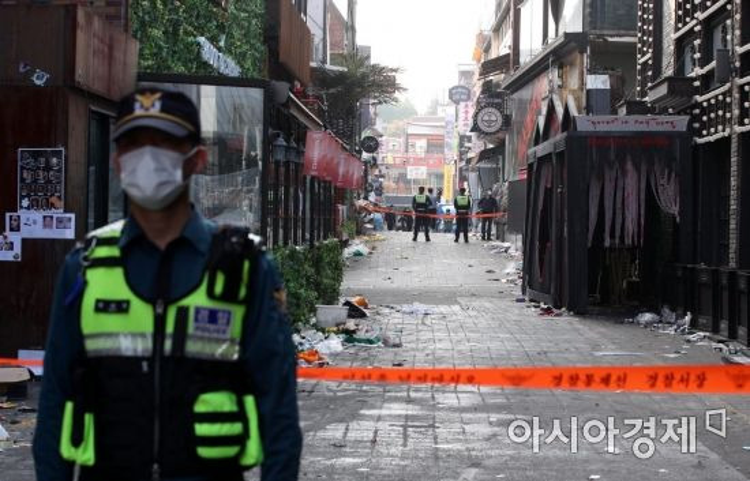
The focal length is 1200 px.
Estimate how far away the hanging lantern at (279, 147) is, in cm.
1464.8
